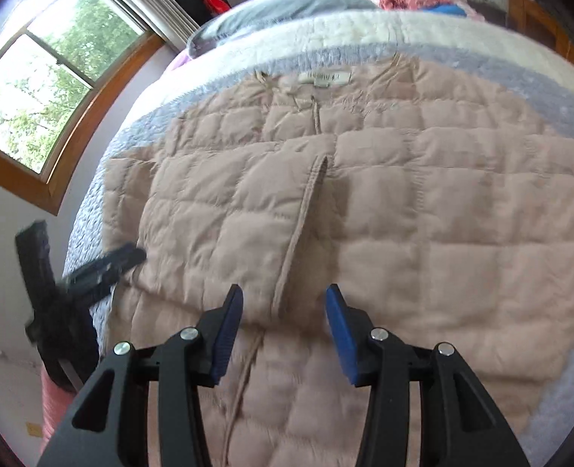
Query: Where in the image can you see the small white tag? If something is missing from the image, reply can't see it.
Result: column 325, row 77
